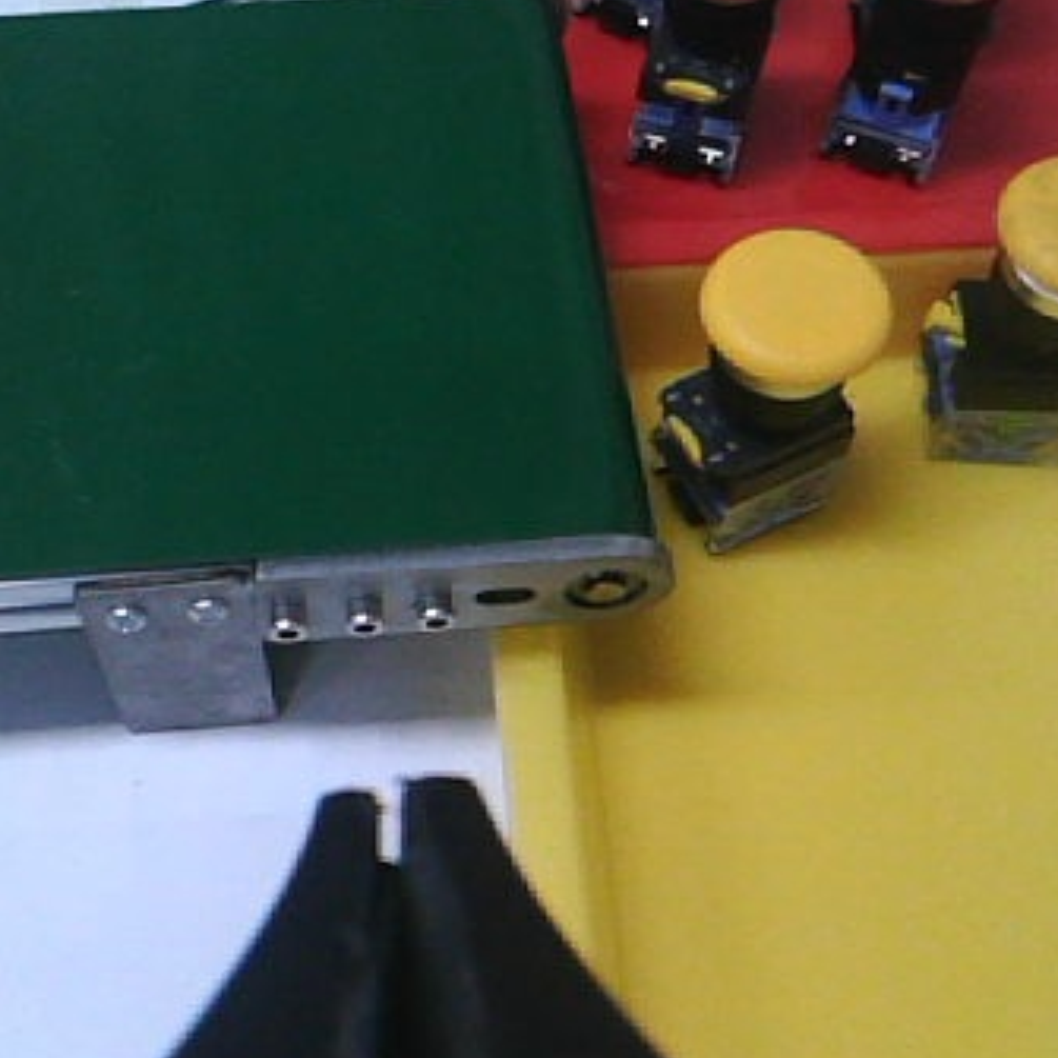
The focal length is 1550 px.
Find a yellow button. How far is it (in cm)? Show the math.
Position in the image: (797, 311)
Opposite edges: (710, 344), (881, 276)
Apparent span = sqrt((881 - 710)^2 + (344 - 276)^2) = 184 px
Real span ≈ 3.7 cm
Distance from the camera = focal length * real span / apparent span = 1550 * 3.7 / 184 = 31.2 cm
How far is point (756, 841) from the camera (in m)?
0.333
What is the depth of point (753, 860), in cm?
33.1
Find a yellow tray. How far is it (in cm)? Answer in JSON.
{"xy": [974, 825], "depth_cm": 33.4}
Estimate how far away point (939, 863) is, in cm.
32.9
